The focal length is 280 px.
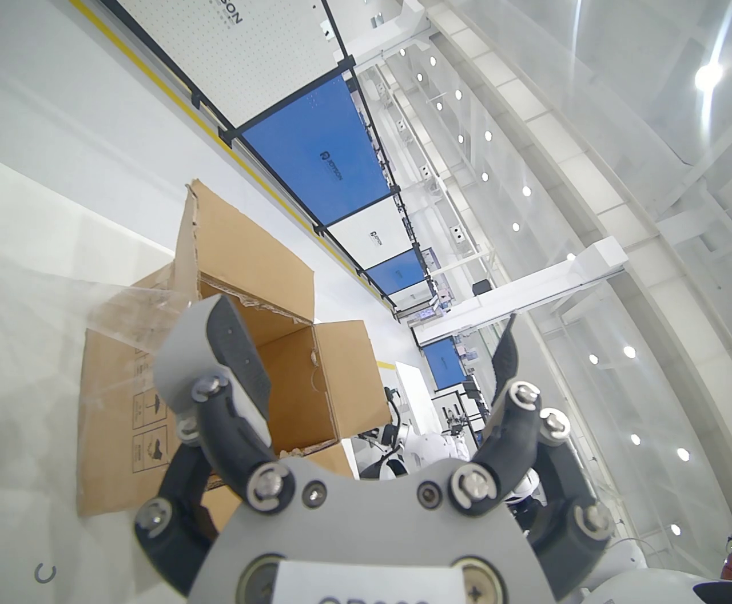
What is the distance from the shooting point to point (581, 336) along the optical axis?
6363mm

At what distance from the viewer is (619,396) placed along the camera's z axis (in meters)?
5.607

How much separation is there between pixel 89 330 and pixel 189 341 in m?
0.377

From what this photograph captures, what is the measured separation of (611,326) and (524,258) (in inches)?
96.75

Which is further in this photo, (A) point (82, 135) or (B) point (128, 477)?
(A) point (82, 135)

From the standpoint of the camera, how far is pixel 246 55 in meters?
1.764

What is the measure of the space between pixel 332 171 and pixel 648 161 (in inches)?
202.92

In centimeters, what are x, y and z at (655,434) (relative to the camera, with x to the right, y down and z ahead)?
(548.1, 259.1, 483.4)

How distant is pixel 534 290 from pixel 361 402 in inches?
246.23

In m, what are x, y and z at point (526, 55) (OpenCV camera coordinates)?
(3.105, -5.028, 5.171)

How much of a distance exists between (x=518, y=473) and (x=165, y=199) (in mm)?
1793

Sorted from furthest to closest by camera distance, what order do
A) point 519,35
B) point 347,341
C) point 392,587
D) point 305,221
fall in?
point 519,35 > point 305,221 > point 347,341 > point 392,587

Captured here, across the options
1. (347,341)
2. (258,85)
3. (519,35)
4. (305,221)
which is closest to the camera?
(347,341)

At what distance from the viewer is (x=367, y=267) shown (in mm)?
4771

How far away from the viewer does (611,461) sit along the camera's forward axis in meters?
5.679

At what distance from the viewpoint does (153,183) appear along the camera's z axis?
132.0cm

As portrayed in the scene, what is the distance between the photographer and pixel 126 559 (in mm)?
266

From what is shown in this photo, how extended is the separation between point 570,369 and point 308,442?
7.686 metres

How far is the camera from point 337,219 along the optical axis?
11.568 feet

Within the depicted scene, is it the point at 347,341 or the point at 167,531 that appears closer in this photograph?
the point at 167,531

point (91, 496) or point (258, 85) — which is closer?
point (91, 496)

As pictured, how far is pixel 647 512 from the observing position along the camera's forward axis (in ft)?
16.678

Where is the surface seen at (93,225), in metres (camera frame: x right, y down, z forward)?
(-0.410, -0.112, 0.375)
